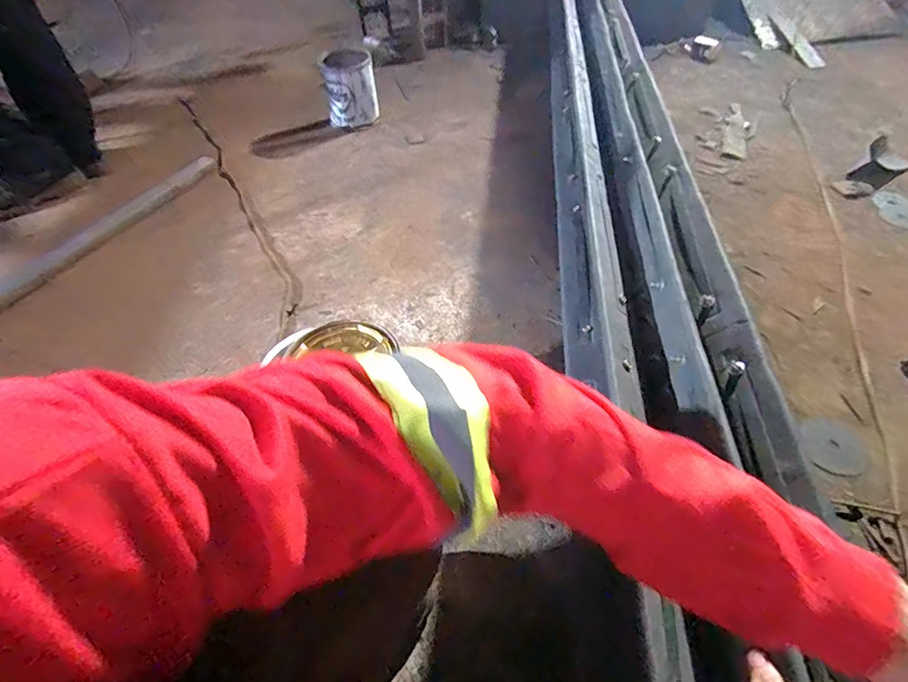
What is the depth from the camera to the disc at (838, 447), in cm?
74.3
